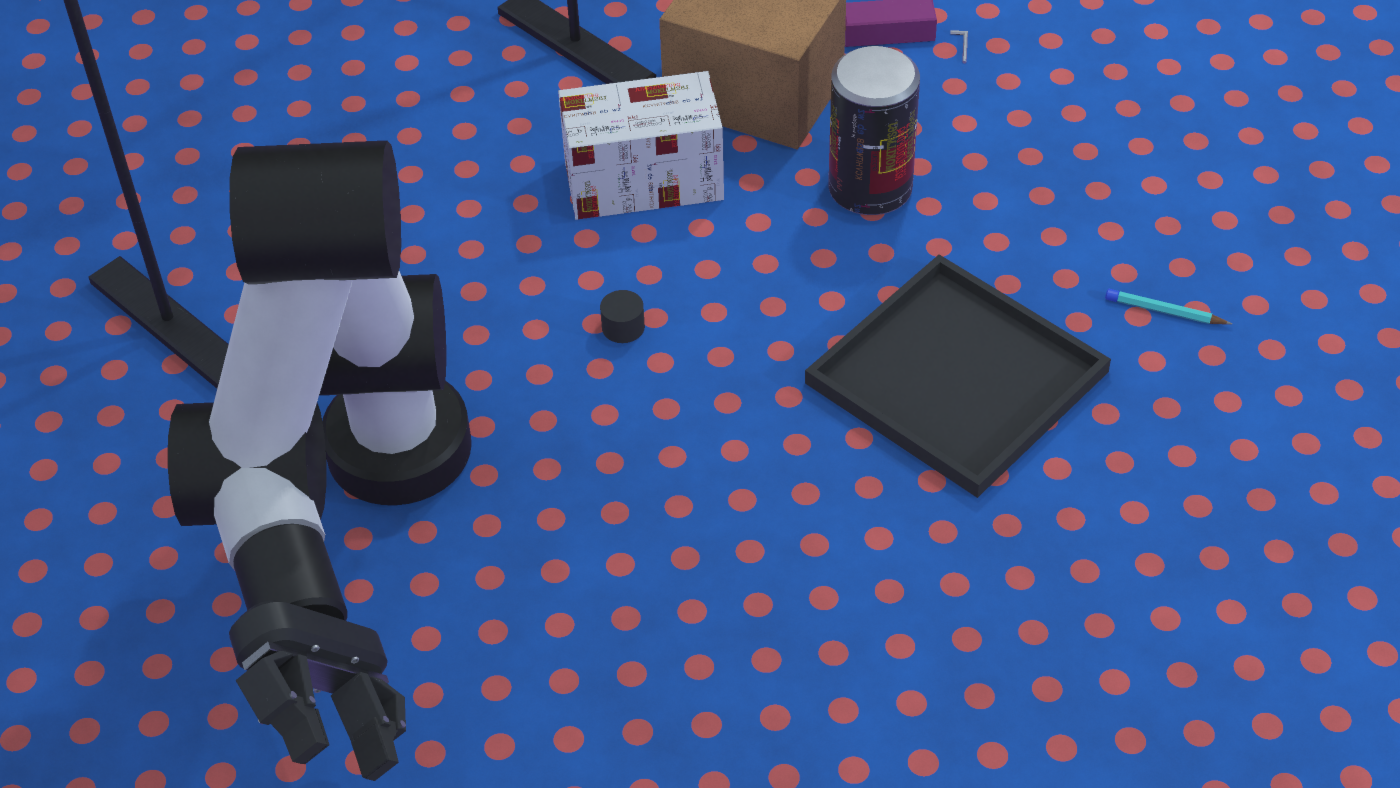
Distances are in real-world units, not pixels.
Work out how far the spot at pixel (953,397) is from the spot at pixel (1234,112).
Answer:
That's roughly 1.3 feet.
how far away is the cap at (622,316) from the camera in this shot
Answer:
Looks like 5.4 feet.
How far does the camera sit from the box at (759,59)?
Answer:
The camera is 5.7 feet from the box at (759,59).
how far away is the spot at pixel (357,648) from the camera in this shot
Answer:
The camera is 4.4 feet from the spot at pixel (357,648).
From this vantage point, how far off is the block at (889,22)?
Answer:
Maybe 6.1 feet.
How far away from the viewer does the can at (873,130) sit?
Answer:
About 5.5 feet.
depth of the spot at pixel (1234,112)
Answer:
Close to 5.9 feet.
